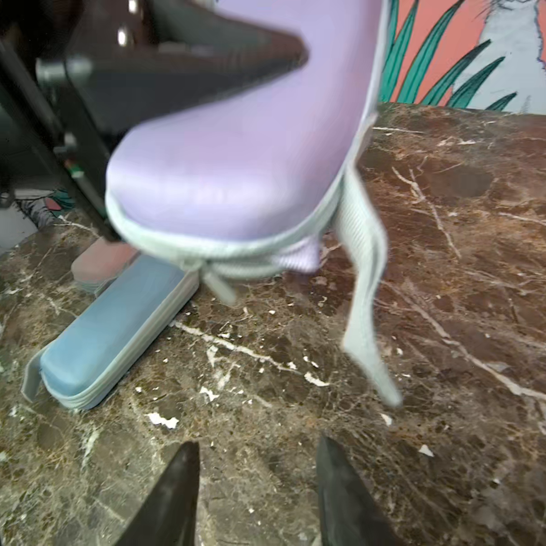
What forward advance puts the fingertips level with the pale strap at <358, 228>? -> 0.023 metres
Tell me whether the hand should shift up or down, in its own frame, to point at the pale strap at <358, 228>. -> Up
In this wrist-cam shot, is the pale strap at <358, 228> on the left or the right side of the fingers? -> Right
